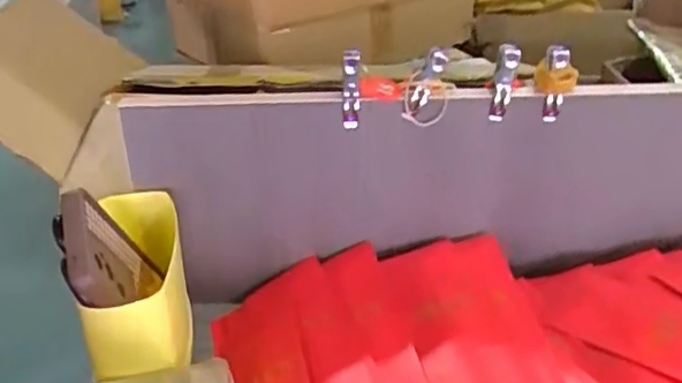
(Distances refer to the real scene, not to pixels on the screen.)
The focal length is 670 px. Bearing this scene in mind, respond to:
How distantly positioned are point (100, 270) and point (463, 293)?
0.273m

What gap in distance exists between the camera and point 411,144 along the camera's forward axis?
56.0 cm

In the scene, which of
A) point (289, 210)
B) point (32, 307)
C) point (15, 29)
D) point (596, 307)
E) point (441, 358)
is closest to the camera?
point (441, 358)

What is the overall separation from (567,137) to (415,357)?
23.1cm

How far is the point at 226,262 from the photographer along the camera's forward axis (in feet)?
2.340

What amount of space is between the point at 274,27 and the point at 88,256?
0.633 metres

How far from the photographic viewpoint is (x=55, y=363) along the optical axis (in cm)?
159.2

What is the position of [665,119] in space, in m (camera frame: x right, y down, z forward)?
(0.274, -0.061, 0.569)

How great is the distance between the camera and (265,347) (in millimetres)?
537

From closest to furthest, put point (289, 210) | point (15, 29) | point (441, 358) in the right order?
1. point (441, 358)
2. point (289, 210)
3. point (15, 29)

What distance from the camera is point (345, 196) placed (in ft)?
2.016

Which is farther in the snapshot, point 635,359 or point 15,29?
point 15,29

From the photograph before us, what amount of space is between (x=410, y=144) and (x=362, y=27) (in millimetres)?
517

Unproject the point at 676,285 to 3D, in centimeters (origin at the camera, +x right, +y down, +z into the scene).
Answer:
(27.4, 7.7, 55.1)

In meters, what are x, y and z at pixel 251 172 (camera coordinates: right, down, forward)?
(-0.083, -0.018, 0.627)

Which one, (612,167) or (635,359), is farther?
(612,167)

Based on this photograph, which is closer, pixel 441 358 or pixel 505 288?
pixel 441 358

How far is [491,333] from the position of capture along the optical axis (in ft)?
1.623

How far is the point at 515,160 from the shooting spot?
0.572m

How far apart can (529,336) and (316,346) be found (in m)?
0.159

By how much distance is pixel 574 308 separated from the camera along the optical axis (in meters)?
0.537

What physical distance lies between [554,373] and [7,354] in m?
1.609

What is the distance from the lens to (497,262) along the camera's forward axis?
0.575 m
